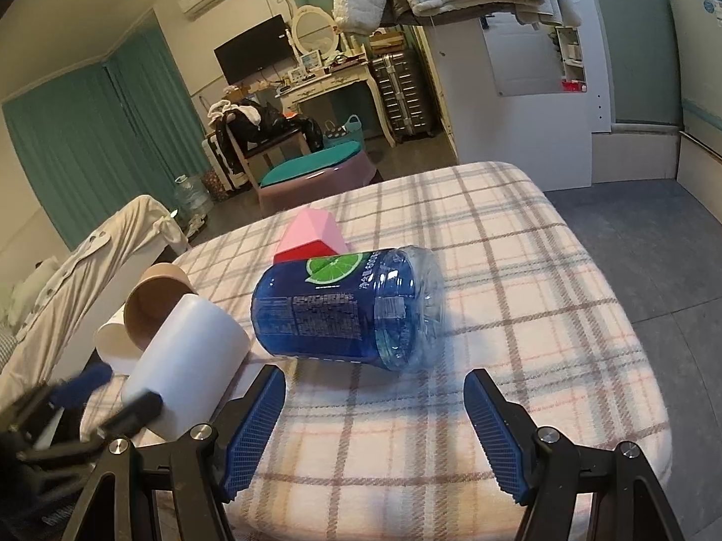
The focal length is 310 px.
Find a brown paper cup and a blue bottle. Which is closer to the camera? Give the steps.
Brown paper cup: pixel (160, 289), depth ~ 25.0 cm
Blue bottle: pixel (371, 307), depth ~ 14.4 cm
Depths: 14.4 < 25.0
Answer: blue bottle
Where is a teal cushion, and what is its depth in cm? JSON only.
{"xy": [299, 167], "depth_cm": 77.8}
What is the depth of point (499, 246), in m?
0.23
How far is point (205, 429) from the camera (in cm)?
7.0
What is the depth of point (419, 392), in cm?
16.7
